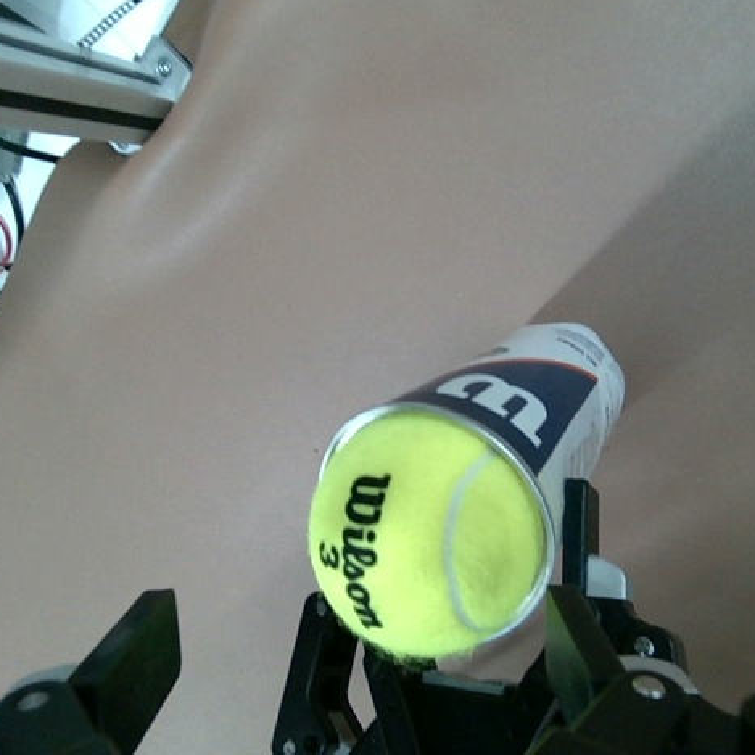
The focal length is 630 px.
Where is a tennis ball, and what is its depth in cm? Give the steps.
Position in the image: (427, 544)
Opposite edges: (334, 450), (510, 626)
Size in the image = sqrt((510 - 334)**2 + (626 - 450)**2) = 249 px
Actual size ~ 6.7 cm
Distance = focal length * actual size / size in the image = 630 * 6.7 / 249 = 17.0 cm
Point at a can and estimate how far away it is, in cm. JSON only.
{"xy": [541, 396], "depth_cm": 21.4}
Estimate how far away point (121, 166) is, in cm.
42.4
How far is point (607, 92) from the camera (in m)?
0.322
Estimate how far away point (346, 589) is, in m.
0.158
